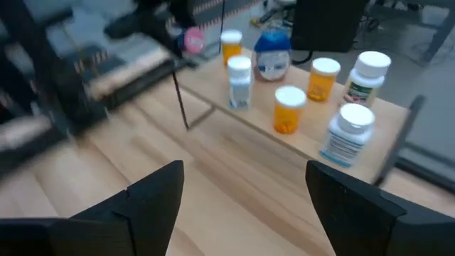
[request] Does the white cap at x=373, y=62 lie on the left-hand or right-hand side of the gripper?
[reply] Right.
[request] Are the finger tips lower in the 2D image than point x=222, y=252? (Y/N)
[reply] N.
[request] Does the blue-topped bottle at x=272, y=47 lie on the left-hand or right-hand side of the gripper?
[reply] Right.
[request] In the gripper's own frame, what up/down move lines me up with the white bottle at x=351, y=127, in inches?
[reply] Down: 1.6 inches.
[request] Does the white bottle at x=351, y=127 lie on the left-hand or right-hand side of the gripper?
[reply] Right.
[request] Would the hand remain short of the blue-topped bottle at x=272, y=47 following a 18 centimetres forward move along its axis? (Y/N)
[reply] Y.
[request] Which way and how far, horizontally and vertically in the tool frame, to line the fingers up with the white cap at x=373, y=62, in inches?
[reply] Right: 8.2 inches; up: 1.1 inches.
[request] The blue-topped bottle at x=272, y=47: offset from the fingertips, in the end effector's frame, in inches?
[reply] Right: 2.9 inches; up: 1.9 inches; forward: 13.6 inches.
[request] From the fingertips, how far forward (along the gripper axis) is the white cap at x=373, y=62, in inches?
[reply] 10.1 inches.
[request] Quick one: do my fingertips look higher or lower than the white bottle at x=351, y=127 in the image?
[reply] Lower.
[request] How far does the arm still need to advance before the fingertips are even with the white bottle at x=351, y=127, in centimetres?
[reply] 16.7 centimetres.
